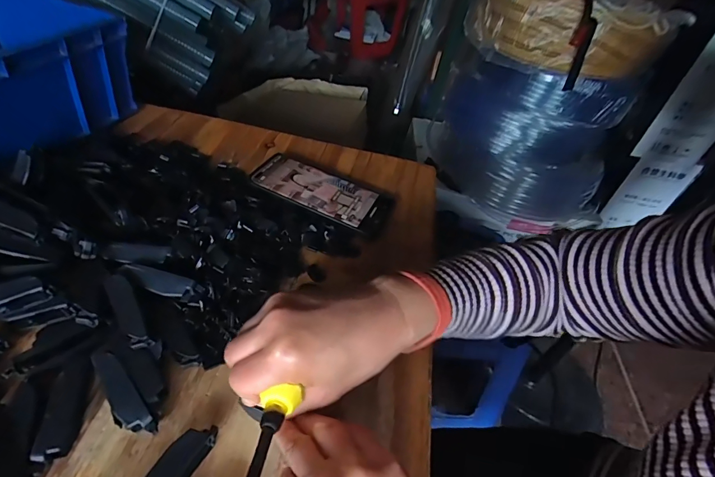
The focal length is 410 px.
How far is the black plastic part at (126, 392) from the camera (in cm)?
28.3
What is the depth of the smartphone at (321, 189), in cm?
47.8
